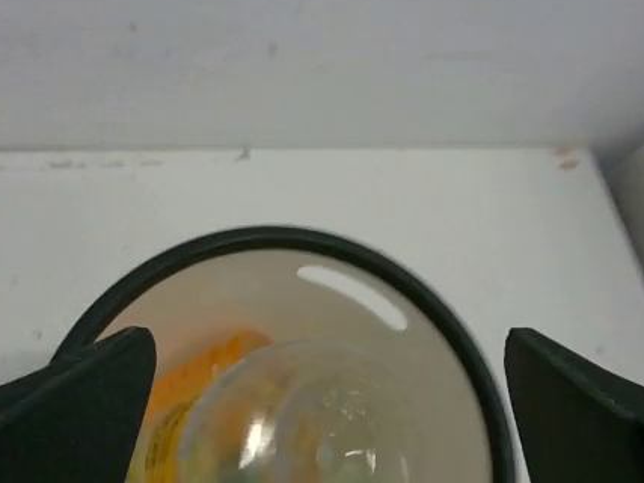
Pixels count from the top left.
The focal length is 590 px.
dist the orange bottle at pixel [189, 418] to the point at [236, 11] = 287mm.
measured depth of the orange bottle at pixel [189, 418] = 268mm.
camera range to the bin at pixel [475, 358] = 265mm.
